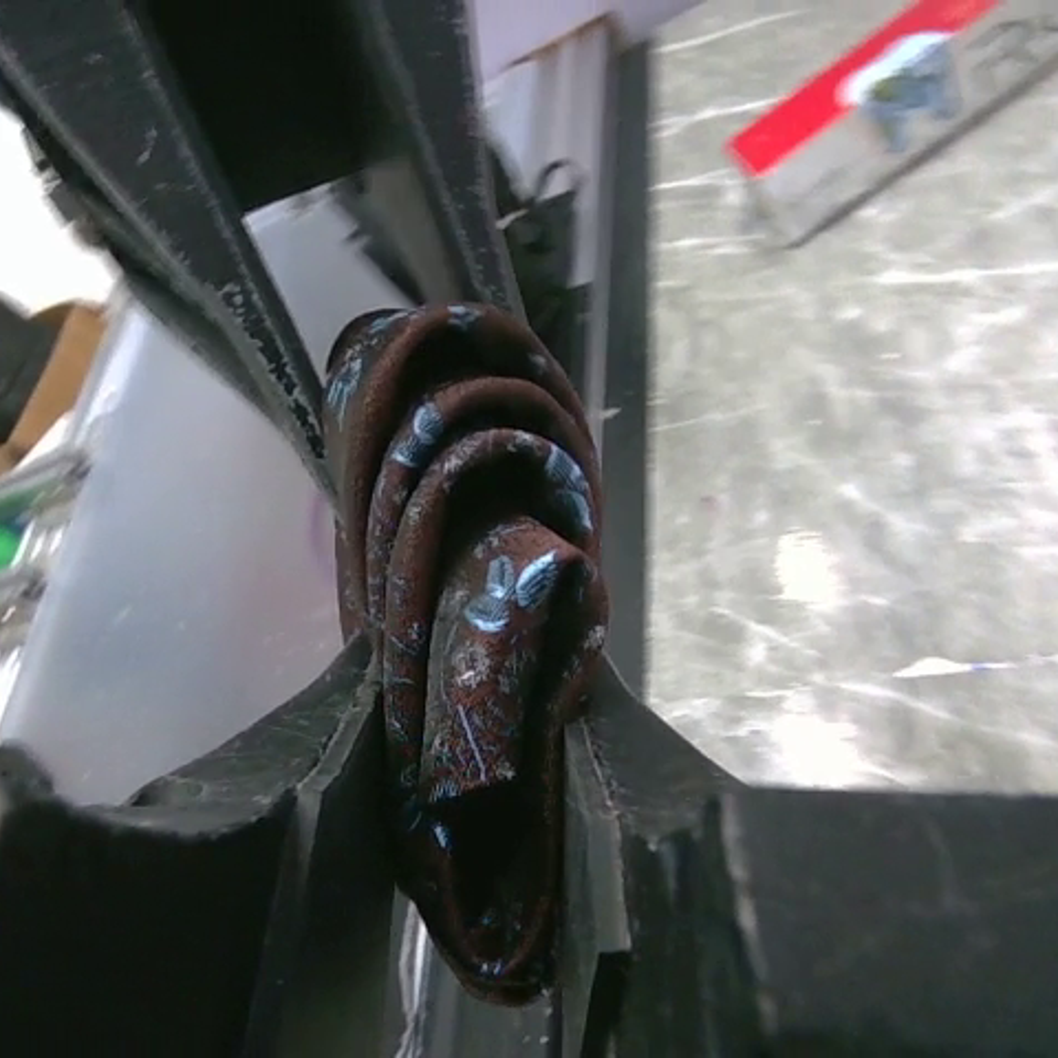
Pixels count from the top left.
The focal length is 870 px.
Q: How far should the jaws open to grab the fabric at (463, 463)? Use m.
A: Around 0.027 m.
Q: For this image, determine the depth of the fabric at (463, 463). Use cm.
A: Around 10.1 cm.
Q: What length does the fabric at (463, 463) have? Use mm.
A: Around 87 mm.
